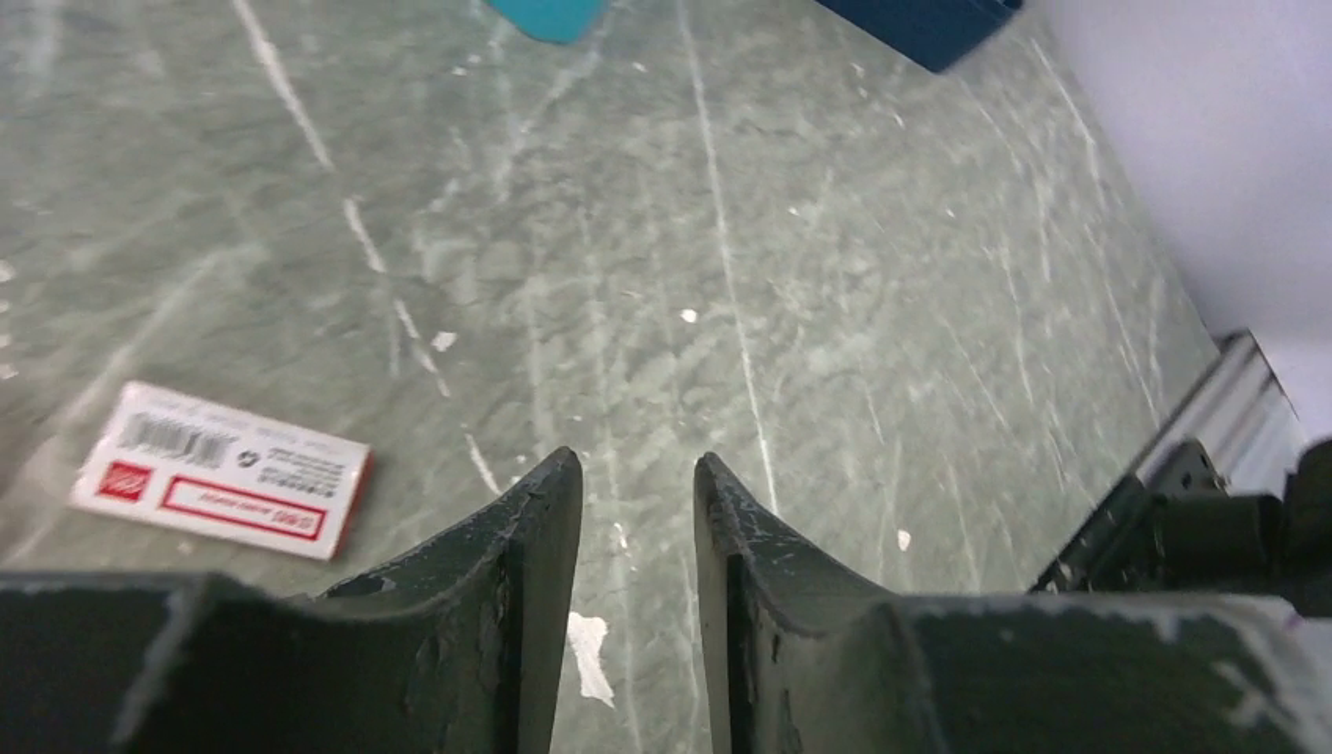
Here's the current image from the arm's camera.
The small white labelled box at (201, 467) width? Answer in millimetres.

37 mm

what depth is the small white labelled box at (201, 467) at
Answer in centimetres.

19.8 cm

